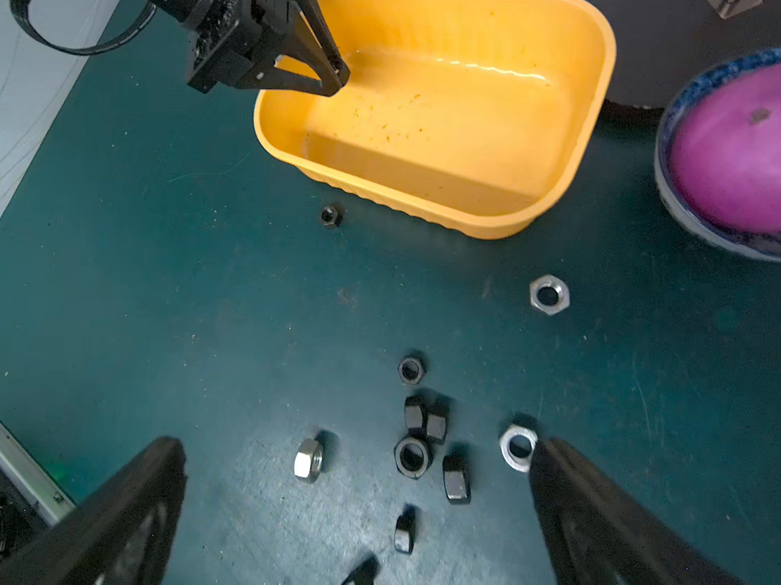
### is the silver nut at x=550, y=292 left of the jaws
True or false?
False.

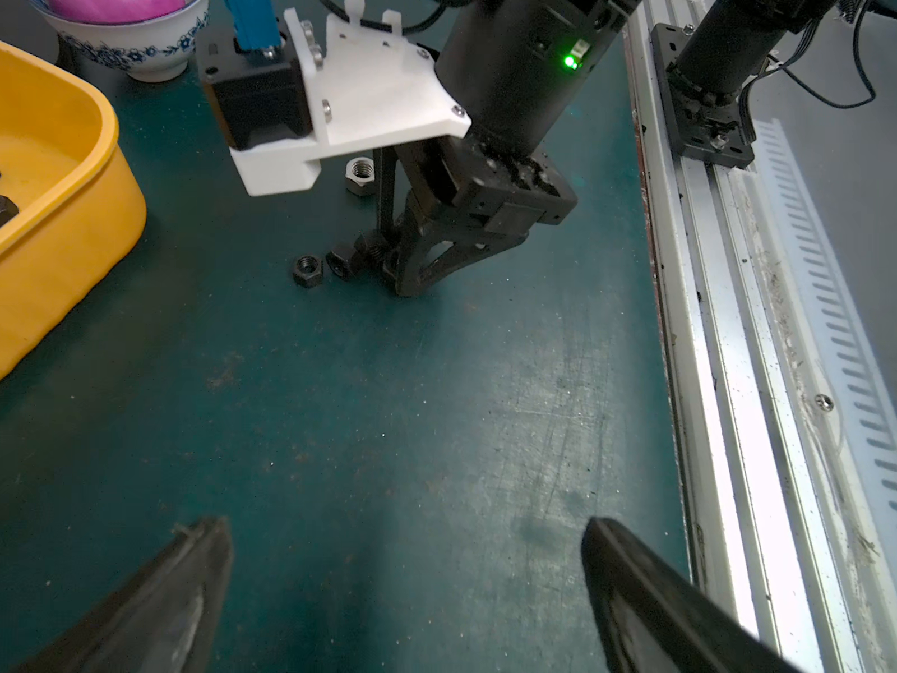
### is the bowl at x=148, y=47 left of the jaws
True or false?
True.

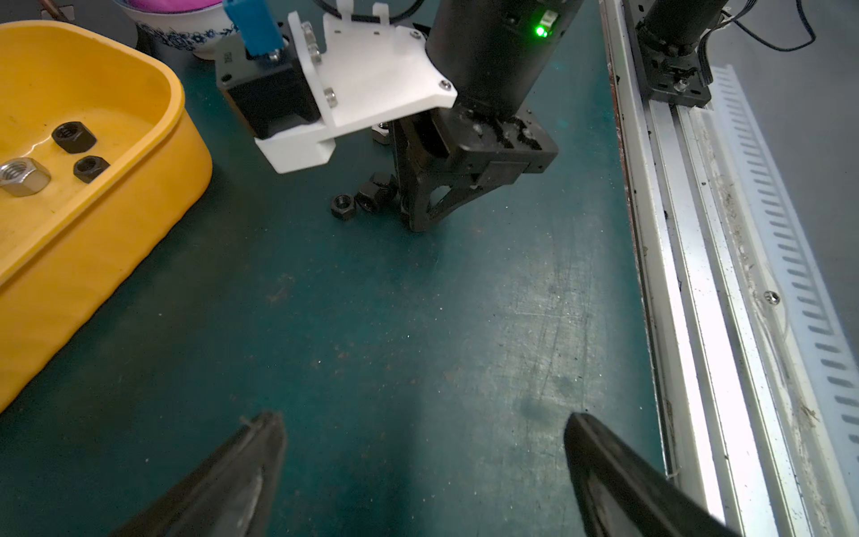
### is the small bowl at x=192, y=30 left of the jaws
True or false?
True.

